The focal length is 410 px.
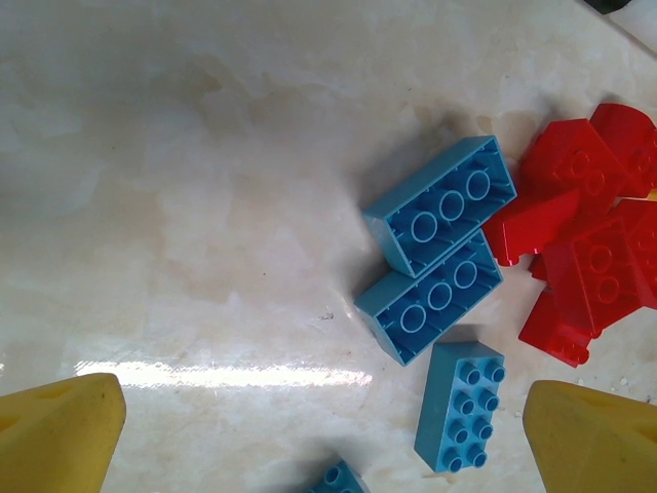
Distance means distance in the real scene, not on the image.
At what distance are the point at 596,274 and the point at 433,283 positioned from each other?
81mm

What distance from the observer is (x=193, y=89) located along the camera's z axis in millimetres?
147

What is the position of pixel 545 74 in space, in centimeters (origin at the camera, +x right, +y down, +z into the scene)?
(11.5, -9.0, 20.5)

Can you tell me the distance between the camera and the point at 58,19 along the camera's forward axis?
12.8 centimetres

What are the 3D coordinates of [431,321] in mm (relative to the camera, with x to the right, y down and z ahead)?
(50, 33, 185)

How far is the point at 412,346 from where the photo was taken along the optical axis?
181 mm

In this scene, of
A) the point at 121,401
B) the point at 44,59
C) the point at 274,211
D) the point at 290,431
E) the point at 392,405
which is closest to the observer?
the point at 121,401

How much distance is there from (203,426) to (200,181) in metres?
0.10

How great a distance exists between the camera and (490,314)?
0.735 feet

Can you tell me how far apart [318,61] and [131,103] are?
73mm

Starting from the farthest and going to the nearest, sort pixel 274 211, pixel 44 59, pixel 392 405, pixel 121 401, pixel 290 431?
pixel 392 405
pixel 290 431
pixel 274 211
pixel 44 59
pixel 121 401

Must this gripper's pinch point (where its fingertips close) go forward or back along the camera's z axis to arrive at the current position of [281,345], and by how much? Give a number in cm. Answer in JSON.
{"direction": "forward", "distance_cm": 8.6}

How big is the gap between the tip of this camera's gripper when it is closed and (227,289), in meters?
0.08

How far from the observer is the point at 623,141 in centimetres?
21.2

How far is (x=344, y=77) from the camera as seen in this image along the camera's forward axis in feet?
0.55

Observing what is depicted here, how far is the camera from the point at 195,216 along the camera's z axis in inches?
6.13

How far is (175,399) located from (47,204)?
0.292 feet

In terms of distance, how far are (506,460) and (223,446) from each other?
18.5 centimetres

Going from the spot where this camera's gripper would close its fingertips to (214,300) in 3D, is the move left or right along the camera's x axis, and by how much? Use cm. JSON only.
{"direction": "left", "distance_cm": 4.5}

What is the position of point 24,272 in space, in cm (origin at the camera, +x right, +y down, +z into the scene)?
(-10.3, 0.8, 13.8)

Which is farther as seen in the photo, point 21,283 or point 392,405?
point 392,405

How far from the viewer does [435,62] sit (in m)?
0.18

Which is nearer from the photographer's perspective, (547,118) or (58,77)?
(58,77)

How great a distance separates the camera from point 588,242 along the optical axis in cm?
18.5

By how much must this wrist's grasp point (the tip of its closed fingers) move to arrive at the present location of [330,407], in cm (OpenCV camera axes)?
(0.3, 4.2, 10.2)

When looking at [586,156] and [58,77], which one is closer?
[58,77]

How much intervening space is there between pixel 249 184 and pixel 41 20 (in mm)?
83
